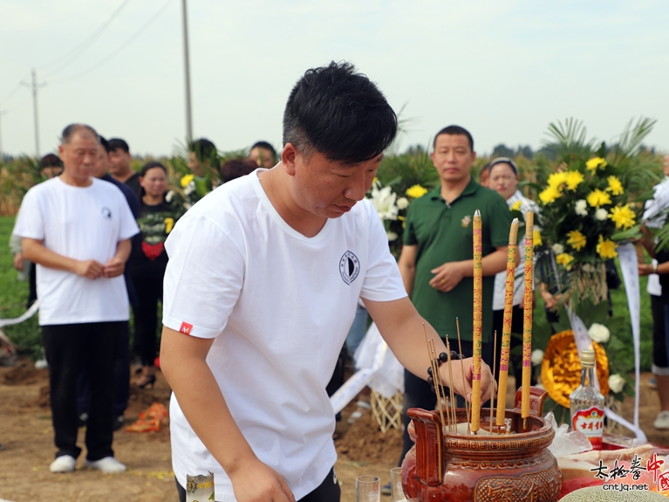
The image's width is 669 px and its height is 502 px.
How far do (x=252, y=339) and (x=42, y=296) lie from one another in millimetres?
2917

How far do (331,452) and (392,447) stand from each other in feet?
9.30

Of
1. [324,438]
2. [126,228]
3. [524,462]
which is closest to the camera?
[524,462]

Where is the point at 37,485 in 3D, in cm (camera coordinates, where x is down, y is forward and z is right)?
(136, 405, -172)

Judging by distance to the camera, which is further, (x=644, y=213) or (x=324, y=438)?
(x=644, y=213)

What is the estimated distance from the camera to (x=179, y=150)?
20.7 feet

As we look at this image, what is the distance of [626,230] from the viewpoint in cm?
375

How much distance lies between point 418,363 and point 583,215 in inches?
95.6

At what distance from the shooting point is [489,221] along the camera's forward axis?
3838mm

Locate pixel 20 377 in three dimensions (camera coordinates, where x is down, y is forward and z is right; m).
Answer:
(1.20, 6.62, -2.97)

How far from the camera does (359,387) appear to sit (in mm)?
4519

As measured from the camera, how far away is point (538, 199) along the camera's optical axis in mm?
4111

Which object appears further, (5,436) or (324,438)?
(5,436)

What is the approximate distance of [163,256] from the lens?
19.3 feet

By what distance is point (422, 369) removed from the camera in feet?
5.71

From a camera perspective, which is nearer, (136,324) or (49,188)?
(49,188)

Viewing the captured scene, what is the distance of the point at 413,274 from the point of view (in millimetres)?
4202

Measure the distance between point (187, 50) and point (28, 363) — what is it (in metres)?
8.29

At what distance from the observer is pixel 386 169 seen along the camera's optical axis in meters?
5.37

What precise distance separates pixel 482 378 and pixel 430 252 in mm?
2430

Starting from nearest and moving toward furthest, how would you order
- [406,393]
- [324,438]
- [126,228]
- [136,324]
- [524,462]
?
[524,462] < [324,438] < [406,393] < [126,228] < [136,324]

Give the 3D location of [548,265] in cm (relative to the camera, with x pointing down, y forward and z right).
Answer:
(9, 426, 130)

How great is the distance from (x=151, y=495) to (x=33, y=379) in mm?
3151
